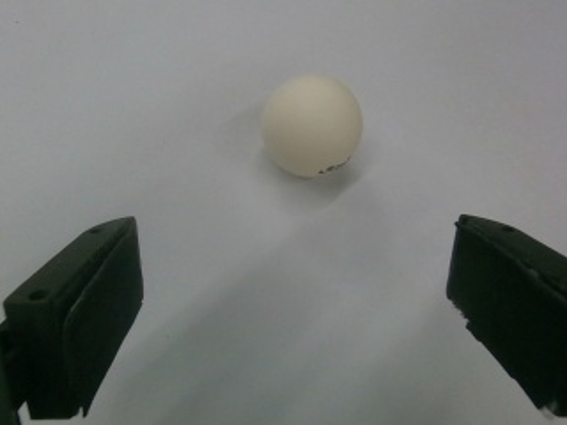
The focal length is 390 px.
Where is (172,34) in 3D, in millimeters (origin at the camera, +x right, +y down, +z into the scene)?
(-60, -97, 205)

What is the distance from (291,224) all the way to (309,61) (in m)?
0.100

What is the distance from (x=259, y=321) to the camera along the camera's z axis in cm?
13.5

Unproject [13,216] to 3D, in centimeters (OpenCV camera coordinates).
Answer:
(-10.5, 0.2, 14.2)

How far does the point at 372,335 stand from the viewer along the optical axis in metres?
0.137

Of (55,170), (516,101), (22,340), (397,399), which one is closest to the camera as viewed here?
(22,340)

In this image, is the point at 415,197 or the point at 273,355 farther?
the point at 415,197

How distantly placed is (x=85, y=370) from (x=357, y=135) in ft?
0.388

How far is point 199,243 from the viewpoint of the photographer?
0.482 ft

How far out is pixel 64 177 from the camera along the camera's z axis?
0.154 metres

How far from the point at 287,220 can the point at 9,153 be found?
0.401ft

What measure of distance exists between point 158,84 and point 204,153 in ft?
0.160

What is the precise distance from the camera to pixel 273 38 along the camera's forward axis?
214 mm

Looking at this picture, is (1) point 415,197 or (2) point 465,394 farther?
(1) point 415,197

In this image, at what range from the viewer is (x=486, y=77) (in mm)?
217

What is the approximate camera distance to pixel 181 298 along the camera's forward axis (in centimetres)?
13.5

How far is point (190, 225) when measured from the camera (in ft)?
0.492
